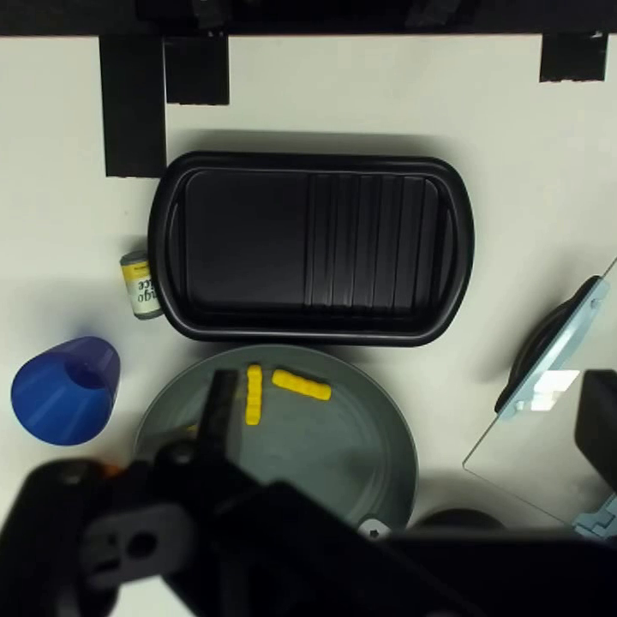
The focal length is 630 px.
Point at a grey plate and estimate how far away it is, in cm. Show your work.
Position in the image: (330, 444)
Edges: (170, 382), (416, 465)
Size in pixels = sqrt((416 - 170)**2 + (465 - 382)**2) = 260 px
Real size ~ 22.9 cm
Distance = focal length * real size / size in pixels = 630 * 22.9 / 260 = 55.5 cm
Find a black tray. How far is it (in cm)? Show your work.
Position in the image: (311, 245)
Edges: (149, 243), (472, 253)
Size in pixels = sqrt((472 - 149)**2 + (253 - 243)**2) = 323 px
Real size ~ 25.9 cm
Distance = focal length * real size / size in pixels = 630 * 25.9 / 323 = 50.5 cm
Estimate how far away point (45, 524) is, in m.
0.096
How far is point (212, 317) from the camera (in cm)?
54.2
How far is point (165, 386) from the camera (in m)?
0.534
